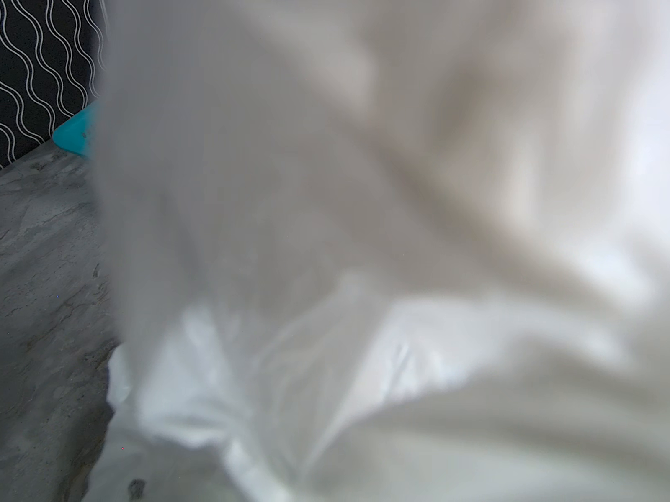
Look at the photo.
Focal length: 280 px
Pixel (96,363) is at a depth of 13.2 inches.
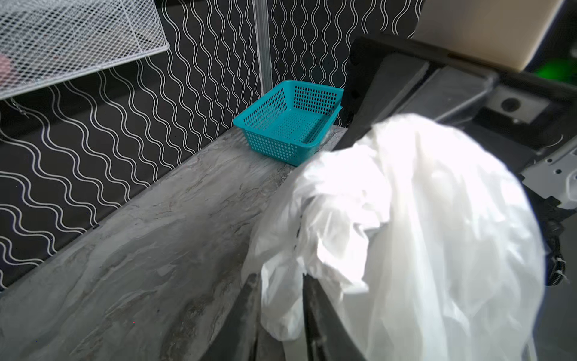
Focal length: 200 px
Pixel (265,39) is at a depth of 30.1 inches.
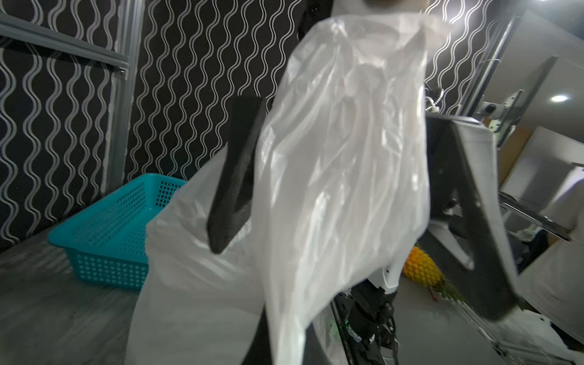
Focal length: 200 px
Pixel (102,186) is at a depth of 25.1 inches.
